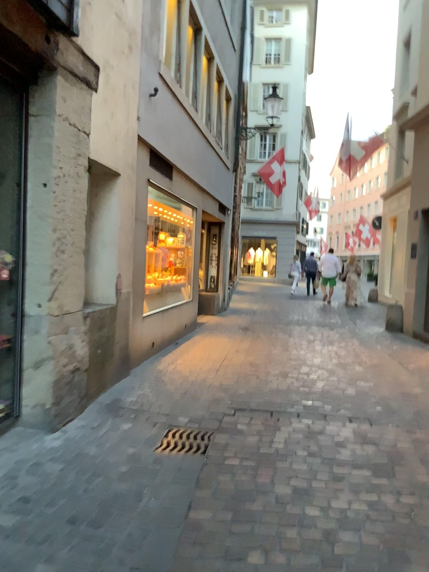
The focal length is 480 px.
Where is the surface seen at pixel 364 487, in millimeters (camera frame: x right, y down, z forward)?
(906, 1248, 2879)

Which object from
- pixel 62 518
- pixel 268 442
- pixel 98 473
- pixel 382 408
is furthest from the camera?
pixel 382 408

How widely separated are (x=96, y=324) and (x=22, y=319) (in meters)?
0.78

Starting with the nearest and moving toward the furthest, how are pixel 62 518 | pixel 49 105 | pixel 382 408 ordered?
1. pixel 62 518
2. pixel 49 105
3. pixel 382 408

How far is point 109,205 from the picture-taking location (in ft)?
15.1

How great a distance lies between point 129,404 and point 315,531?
7.34 ft

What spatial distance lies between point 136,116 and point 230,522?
3.75m

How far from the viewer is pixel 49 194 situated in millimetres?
3350

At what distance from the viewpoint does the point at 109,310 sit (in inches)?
179

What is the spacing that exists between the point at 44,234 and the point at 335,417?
2820mm

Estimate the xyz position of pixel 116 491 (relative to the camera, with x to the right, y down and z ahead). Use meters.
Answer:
(-0.54, 1.18, 2.67)

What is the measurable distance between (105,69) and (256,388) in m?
3.37

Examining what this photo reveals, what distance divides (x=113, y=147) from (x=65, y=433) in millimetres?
2545

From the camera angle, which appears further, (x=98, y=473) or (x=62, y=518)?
(x=98, y=473)

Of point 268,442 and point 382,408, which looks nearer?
point 268,442

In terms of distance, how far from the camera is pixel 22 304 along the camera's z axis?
11.4 ft

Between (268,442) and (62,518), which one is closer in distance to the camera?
(62,518)

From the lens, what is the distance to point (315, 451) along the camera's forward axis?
3398mm

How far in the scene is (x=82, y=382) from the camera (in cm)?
384

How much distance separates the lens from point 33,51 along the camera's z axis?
119 inches

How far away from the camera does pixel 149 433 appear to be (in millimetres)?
3600

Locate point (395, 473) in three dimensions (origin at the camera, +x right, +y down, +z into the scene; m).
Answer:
(1.18, 1.25, 3.09)

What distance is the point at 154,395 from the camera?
4551 mm
